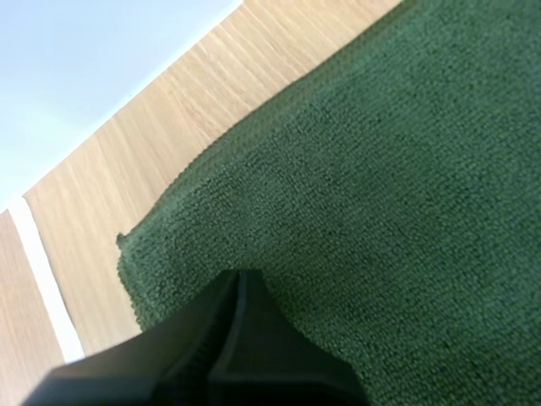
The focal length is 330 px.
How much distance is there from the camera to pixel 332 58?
0.129m

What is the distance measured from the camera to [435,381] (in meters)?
0.103

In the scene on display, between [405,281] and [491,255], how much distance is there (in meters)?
0.027

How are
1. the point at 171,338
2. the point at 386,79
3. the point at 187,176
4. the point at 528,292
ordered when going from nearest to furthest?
the point at 171,338, the point at 528,292, the point at 386,79, the point at 187,176

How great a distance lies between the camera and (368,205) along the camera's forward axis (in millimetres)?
117

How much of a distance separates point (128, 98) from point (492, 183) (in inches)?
6.26

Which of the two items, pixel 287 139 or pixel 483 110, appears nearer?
pixel 483 110

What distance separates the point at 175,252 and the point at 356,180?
0.251ft

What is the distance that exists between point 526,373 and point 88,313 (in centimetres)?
17.0

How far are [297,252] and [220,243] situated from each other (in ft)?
0.101

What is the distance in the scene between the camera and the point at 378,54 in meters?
0.120

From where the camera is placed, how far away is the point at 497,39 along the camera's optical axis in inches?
4.24

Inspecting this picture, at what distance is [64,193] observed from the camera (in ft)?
0.547

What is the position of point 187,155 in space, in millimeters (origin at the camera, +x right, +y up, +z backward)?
(-40, 20, -147)

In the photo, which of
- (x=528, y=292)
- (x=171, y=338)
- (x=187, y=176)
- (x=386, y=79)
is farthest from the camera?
(x=187, y=176)

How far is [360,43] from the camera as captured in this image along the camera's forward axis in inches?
4.92

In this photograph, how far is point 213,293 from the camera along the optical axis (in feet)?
0.315

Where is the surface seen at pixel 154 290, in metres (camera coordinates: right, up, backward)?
(-0.049, -0.036, -0.133)

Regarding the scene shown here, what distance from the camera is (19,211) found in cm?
17.5

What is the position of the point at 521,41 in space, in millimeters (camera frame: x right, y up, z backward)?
(80, 52, -106)

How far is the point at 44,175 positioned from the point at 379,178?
6.66 inches

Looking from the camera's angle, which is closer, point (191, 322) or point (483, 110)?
point (191, 322)

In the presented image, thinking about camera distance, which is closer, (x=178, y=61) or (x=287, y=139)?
(x=287, y=139)
